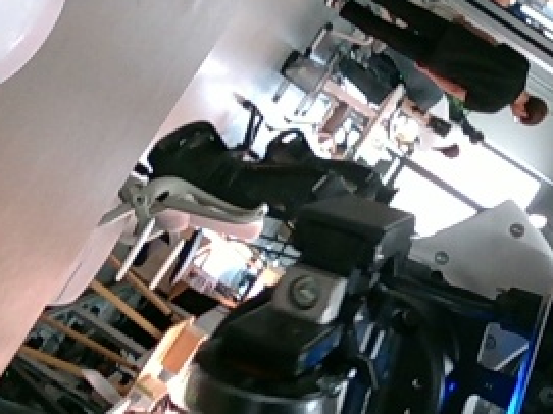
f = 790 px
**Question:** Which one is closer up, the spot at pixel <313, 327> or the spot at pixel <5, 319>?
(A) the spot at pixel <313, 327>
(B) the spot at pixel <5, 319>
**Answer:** (A)

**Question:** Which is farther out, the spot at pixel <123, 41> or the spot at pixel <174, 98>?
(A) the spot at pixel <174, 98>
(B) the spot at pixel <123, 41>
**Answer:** (A)

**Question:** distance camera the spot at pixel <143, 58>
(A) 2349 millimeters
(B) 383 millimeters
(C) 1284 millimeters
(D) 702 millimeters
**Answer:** (C)

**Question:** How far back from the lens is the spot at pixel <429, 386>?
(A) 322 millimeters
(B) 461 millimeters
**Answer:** (A)

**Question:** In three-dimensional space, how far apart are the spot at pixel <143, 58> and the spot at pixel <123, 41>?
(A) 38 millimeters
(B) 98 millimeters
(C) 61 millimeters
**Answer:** (B)

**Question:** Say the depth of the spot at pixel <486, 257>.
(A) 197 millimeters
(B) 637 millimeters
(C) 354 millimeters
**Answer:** (C)

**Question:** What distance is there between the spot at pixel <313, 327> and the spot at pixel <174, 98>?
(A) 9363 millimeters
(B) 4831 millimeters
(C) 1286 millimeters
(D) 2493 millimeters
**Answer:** (C)

